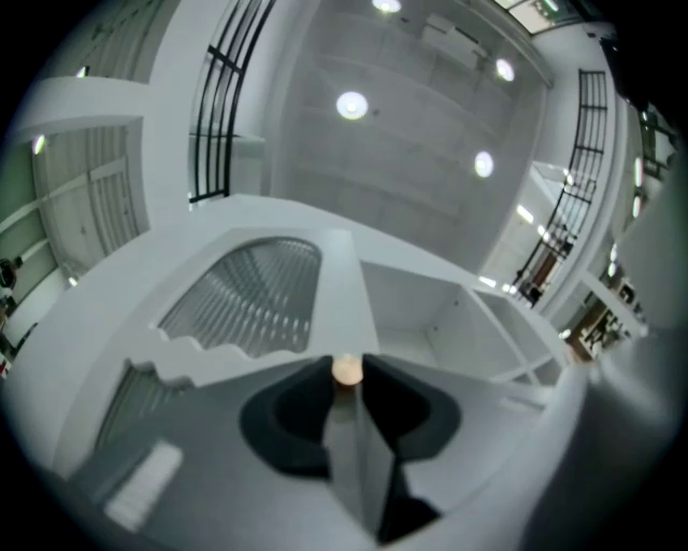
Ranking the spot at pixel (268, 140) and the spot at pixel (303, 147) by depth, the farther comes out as the spot at pixel (303, 147).
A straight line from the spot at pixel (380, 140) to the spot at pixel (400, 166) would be 2.5 feet long.
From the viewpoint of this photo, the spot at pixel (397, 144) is 10.0 feet away.
